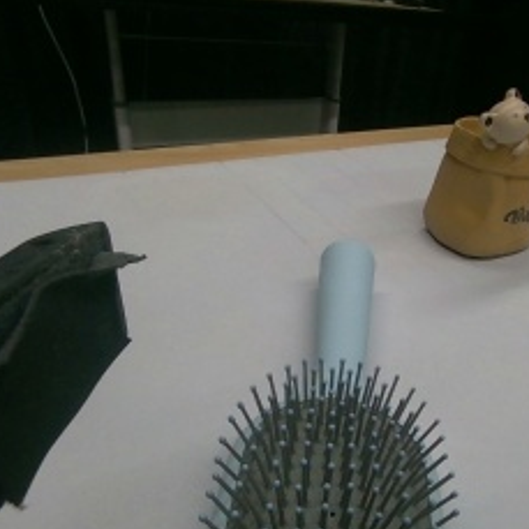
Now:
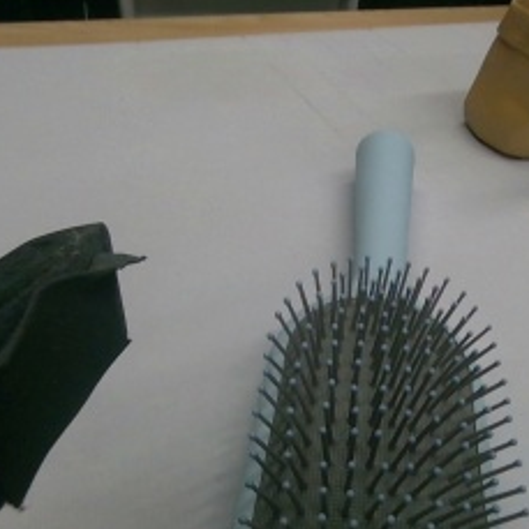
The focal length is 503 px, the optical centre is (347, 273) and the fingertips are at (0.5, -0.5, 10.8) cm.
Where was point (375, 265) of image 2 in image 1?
[328, 367]
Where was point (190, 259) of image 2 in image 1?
[155, 368]
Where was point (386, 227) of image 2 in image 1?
[347, 329]
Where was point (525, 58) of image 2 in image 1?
[471, 170]
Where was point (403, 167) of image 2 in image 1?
[363, 273]
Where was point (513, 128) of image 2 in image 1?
[469, 231]
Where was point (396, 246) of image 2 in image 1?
[356, 346]
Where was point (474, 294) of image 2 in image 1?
[427, 389]
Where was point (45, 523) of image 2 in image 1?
out of view
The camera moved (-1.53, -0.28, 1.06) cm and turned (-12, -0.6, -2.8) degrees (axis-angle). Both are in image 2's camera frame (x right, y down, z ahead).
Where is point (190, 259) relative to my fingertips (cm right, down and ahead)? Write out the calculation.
In image 1: (155, 368)
Lens distortion: small
Without the rotation = (155, 368) rotated by (12, 0.6, 2.8) degrees = (162, 252)
Disparity in x = 162 - 190 = -28 px
Pixels from centre = 162 - 347 = -185 px
Depth = (focal length * move right - pixels from centre * move ahead) / disparity = (503 * (-1.53) - (-185) * 1.06) / (-28) = (-769.59 - (-196.1)) / (-28) = -573.49 / (-28) = 20.5 cm
Right of the camera = (x - centre x) * depth / focal length = (190 - 347) * 20.5 / 503 = -6.4 cm
Down from the camera = (y - centre y) * depth / focal length = (259 - 273) * 20.5 / 503 = -0.6 cm
From the fingertips = (right, down, depth) - fingertips = (-6.4, -0.6, 20.5) - (0.5, -0.5, 10.8) = (-6.9, -0.1, 9.7) cm
Is that point where the fingertips would close? no
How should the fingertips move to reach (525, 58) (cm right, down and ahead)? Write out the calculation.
In image 1: (471, 170)
Lens distortion: small
Without the rotation = (471, 170) rotated by (12, 0.6, 2.8) degrees = (493, 60)
Disparity in x = 493 - 525 = -32 px
Pixels from centre = 493 - 347 = 146 px
Depth = (focal length * move right - pixels from centre * move ahead) / disparity = (503 * (-1.53) - 146 * 1.06) / (-32) = (-769.59 - 154.76) / (-32) = -924.35 / (-32) = 28.9 cm
Right of the camera = (x - centre x) * depth / focal length = (525 - 347) * 28.9 / 503 = 10.2 cm
Down from the camera = (y - centre y) * depth / focal length = (58 - 273) * 28.9 / 503 = -12.4 cm
From the fingertips = (right, down, depth) - fingertips = (10.2, -12.4, 28.9) - (0.5, -0.5, 10.8) = (9.7, -11.9, 18.1) cm
Is that point where the fingertips would close? no
